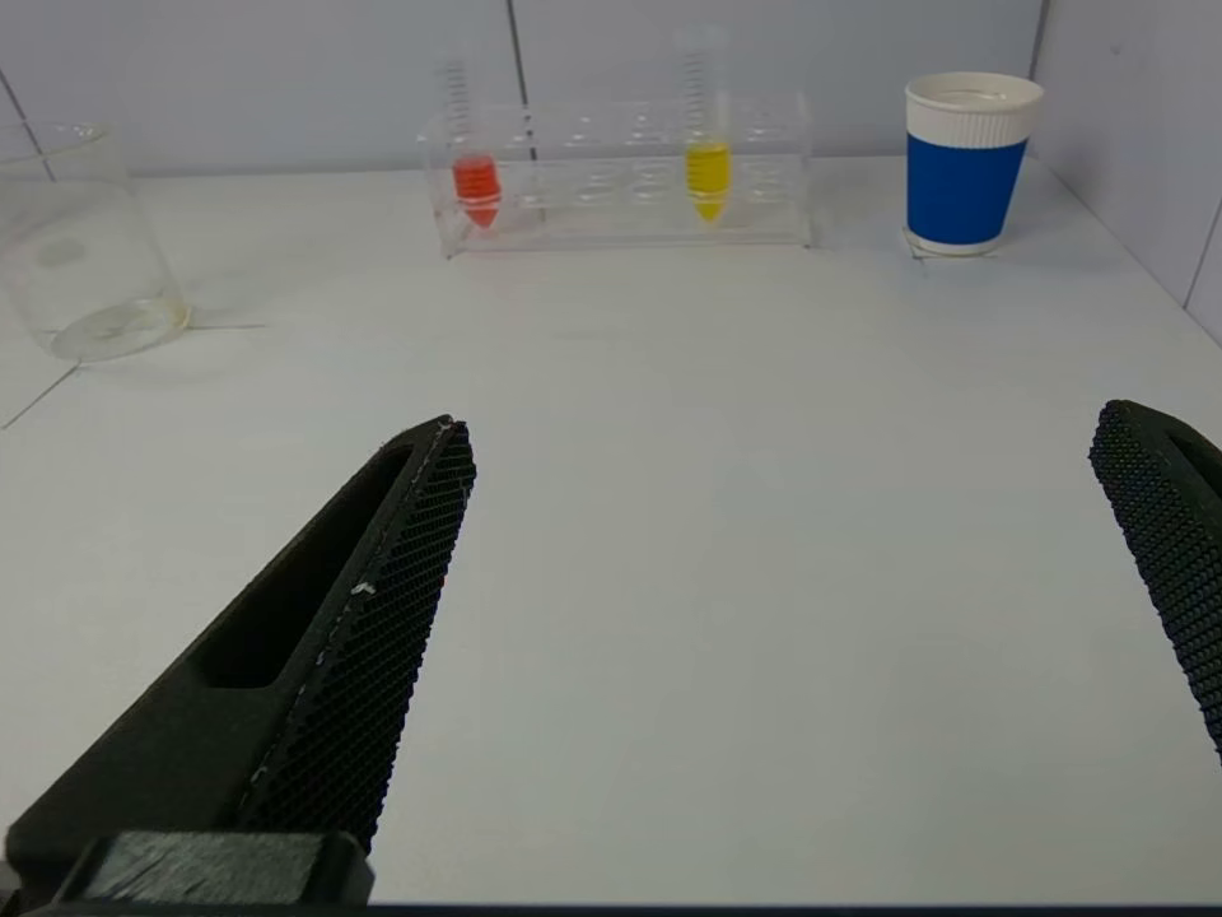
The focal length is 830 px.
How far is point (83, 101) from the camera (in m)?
0.645
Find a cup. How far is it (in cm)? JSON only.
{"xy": [970, 110], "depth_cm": 44.9}
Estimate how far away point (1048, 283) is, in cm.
48.0
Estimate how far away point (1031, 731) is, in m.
0.247
